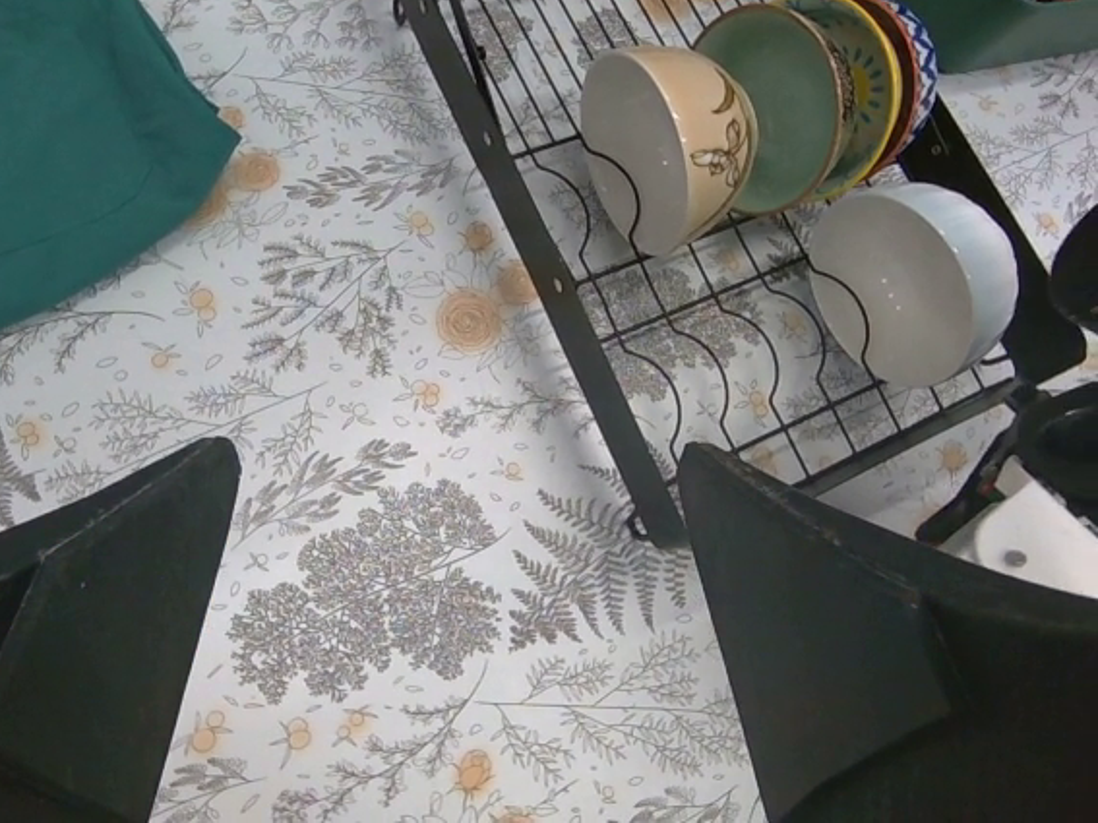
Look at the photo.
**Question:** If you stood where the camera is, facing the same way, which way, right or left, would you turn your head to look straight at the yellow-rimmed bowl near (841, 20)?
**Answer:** right

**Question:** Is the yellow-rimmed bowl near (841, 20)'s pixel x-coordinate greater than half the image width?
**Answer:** yes

